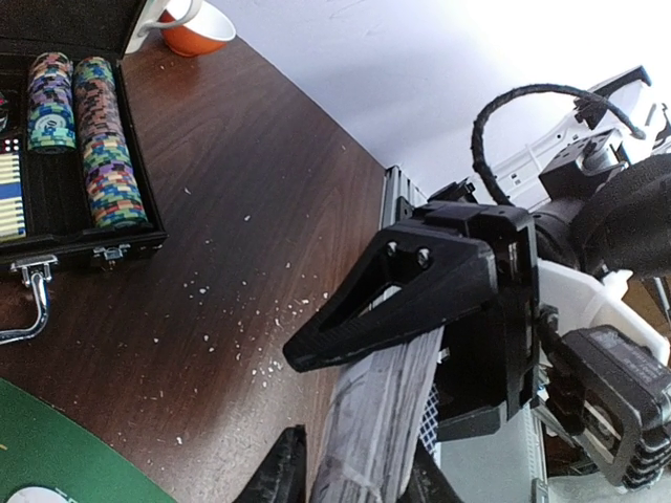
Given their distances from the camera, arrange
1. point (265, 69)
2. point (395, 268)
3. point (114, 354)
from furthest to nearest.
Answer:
point (265, 69), point (114, 354), point (395, 268)

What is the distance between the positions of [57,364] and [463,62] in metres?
0.71

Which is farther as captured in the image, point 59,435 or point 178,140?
point 178,140

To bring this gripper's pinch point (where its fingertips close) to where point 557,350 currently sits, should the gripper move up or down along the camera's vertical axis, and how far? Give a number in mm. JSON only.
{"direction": "up", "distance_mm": 22}

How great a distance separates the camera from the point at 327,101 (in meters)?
0.63

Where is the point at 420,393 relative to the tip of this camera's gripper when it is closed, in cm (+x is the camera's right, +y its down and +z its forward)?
(2.1, -1.4, 0.3)

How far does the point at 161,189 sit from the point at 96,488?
0.809ft

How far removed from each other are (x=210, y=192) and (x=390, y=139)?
0.45 metres

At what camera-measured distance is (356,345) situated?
0.12m

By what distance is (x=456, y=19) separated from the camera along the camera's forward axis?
50.3cm

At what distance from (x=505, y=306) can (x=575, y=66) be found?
2.241 feet

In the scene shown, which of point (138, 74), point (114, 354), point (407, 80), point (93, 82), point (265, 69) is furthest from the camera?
point (407, 80)

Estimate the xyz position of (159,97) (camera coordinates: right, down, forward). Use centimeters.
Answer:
(-20.9, -18.4, 33.0)

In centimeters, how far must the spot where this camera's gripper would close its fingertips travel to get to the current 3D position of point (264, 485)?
3.6

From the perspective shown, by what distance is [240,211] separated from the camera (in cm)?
34.8

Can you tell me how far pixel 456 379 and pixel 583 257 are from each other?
0.310ft

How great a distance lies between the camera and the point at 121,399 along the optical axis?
184 millimetres

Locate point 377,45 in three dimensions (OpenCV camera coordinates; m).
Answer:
(0.058, -0.391, 0.555)

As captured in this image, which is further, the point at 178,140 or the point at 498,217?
the point at 178,140

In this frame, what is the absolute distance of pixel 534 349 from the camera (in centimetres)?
13.8

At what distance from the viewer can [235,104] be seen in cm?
42.7

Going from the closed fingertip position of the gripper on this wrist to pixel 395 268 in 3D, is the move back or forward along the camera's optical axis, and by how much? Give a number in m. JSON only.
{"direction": "forward", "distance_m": 0.056}

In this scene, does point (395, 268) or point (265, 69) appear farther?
point (265, 69)

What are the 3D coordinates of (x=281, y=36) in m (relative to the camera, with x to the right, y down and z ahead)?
(-0.120, -0.420, 0.558)

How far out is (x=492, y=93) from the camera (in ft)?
1.93

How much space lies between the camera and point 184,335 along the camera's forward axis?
0.24 meters

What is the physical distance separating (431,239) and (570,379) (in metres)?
0.07
